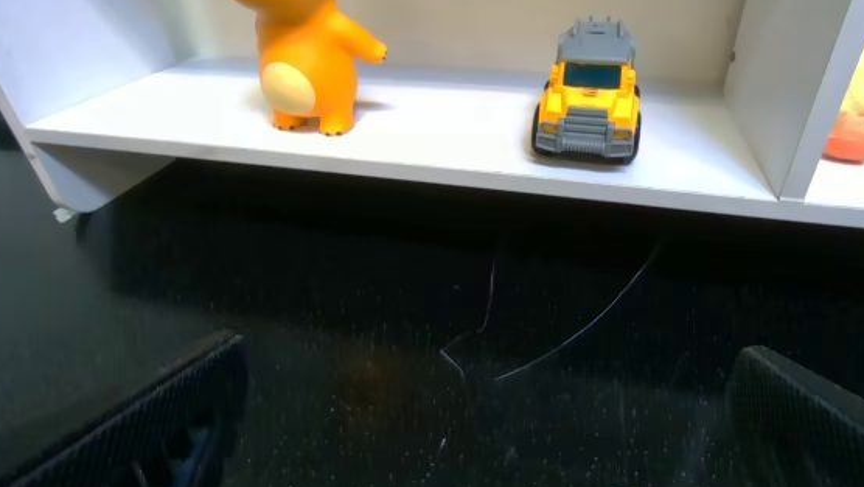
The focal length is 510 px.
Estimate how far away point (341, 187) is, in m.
0.476
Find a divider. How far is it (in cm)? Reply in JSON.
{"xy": [794, 59], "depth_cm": 27.2}
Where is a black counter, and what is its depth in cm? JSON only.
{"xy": [490, 307], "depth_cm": 33.5}
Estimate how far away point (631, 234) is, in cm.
40.0
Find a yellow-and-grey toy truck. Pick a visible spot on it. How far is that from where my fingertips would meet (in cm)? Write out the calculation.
Where the fingertips would meet: at (464, 402), depth ~ 9.6 cm
Yellow-and-grey toy truck: at (591, 91), depth ~ 28.7 cm
Ahead = object depth - fingertip depth = 28.7 - 9.6 = 19.1 cm
Right of the fingertips ~ 7.3 cm
Down from the fingertips ~ -10.7 cm
Distance = sqrt(ahead**2 + right**2 + down**2) = sqrt(19.1**2 + 7.3**2 + (-10.7)**2) = 23.1 cm
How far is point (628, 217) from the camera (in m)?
0.420
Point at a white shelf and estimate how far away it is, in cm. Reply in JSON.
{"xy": [442, 147], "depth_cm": 33.4}
